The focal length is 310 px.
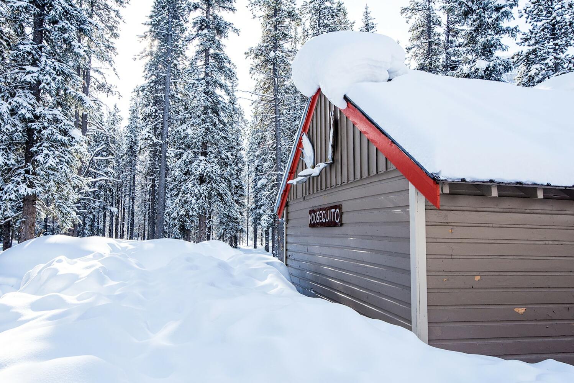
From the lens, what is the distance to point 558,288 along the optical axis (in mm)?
4273

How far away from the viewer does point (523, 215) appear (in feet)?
14.0

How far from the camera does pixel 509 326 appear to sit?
4039mm

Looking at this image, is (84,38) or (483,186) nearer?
(483,186)

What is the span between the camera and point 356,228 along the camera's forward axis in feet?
18.3

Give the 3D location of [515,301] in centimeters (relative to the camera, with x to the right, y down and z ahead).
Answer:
(302, 146, 412)

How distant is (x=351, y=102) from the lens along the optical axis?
5.38 metres

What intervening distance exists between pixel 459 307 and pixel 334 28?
1646cm

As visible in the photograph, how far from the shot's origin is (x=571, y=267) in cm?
437

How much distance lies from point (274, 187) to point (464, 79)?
13.2m

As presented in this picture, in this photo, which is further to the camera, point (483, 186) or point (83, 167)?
point (83, 167)

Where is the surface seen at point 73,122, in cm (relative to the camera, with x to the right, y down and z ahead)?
(-819, -264, 1201)

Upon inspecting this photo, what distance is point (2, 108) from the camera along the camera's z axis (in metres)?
9.84

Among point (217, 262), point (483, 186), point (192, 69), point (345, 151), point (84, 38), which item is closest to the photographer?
point (483, 186)

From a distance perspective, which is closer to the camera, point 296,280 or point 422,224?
point 422,224

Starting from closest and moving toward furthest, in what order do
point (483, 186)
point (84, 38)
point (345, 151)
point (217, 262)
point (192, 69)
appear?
point (483, 186), point (345, 151), point (217, 262), point (84, 38), point (192, 69)

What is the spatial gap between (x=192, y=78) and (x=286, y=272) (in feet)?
47.1

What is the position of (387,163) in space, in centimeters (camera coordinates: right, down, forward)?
(149, -41, 465)

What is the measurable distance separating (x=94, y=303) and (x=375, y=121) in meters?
4.78

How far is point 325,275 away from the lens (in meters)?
6.85

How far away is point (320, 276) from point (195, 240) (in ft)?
60.2

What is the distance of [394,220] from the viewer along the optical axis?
4.49 m

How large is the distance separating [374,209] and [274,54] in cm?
1321
